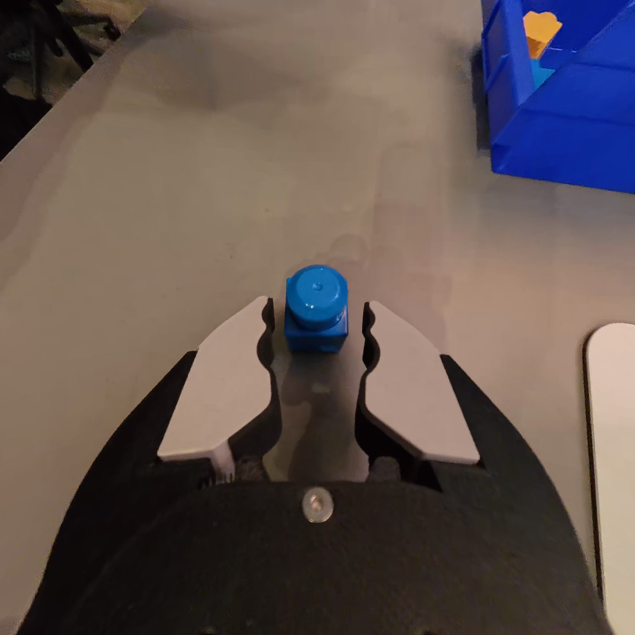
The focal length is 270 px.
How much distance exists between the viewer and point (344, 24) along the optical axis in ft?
0.93

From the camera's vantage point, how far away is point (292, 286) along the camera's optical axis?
0.12m

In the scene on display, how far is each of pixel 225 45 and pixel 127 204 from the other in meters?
0.20

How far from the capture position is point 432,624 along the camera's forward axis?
1.49 inches

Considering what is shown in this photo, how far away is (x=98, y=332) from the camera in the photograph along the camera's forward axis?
0.16 m

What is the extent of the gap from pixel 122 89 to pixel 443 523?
0.36 meters

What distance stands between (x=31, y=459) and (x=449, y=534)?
198 mm

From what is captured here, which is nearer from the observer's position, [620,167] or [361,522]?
[361,522]

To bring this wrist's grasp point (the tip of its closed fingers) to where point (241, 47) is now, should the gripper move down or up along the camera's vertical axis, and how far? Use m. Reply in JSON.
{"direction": "up", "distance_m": 0.258}

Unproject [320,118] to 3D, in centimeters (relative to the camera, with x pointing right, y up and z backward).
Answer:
(0.3, 17.4, -23.3)

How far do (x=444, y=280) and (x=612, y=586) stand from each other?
0.17m

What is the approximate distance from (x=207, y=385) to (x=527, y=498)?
82mm

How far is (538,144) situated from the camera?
18.9cm

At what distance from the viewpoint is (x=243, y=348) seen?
94 mm

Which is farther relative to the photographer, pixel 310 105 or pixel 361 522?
pixel 310 105

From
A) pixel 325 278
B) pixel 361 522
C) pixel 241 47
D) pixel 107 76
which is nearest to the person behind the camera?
pixel 361 522

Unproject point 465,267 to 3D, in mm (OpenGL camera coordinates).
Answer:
(104, 36, -188)

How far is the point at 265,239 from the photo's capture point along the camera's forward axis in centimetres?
19.0

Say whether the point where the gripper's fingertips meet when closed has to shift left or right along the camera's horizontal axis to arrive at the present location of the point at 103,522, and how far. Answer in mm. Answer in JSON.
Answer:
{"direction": "left", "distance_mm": 42}

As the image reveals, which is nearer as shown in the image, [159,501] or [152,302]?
[159,501]

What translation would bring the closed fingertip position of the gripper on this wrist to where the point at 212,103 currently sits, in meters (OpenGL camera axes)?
(-0.093, 0.181, -0.090)

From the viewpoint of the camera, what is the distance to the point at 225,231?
0.19 m

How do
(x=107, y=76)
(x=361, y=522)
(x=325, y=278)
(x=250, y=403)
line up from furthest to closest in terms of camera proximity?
(x=107, y=76)
(x=325, y=278)
(x=250, y=403)
(x=361, y=522)

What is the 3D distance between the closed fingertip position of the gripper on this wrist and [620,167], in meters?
0.25

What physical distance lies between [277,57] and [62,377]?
0.33 metres

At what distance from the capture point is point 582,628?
0.04 metres

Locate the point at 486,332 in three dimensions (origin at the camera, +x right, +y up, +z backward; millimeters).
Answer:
(109, -9, -172)
